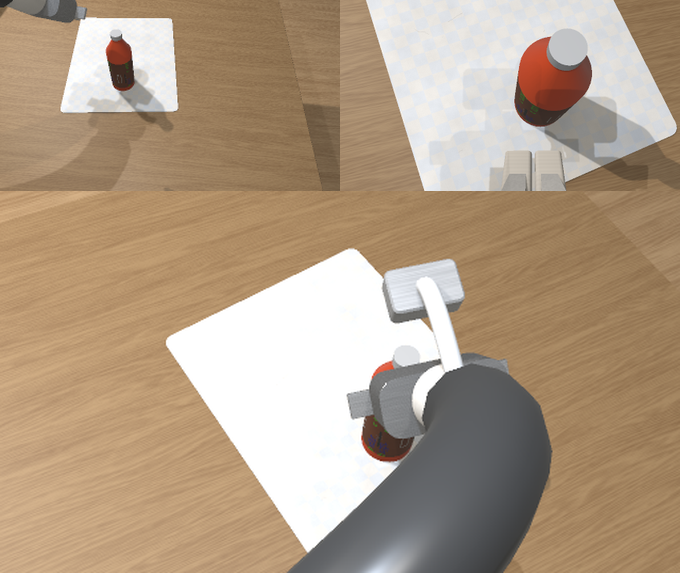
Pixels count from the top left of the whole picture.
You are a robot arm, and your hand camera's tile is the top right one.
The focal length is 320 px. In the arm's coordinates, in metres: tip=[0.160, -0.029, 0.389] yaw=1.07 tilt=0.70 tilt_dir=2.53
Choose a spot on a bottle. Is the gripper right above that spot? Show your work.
Bottle: at (552, 77)
Where the gripper would land if it went straight down: (512, 166)
Gap right in the image ~ 0.029 m
Gap up in the image ~ 0.070 m
Image right, in the arm's axes = (cos(yaw), sin(yaw)) = (cos(1.07), sin(1.07)) = (0.480, 0.877)
Image up, in the arm's axes = (-sin(yaw), cos(yaw)) = (-0.877, 0.480)
Move = gap right * image right + gap up * image up = 0.029 * (0.480, 0.877) + 0.070 * (-0.877, 0.480) = (-0.047, 0.059) m
New position = tip + move = (0.160, -0.029) + (-0.047, 0.059) = (0.113, 0.030) m
Distance to move = sqrt((-0.047)**2 + 0.059**2) = 0.075 m
Lined up (within 0.02 m)? 0.075 >= 0.02, so no
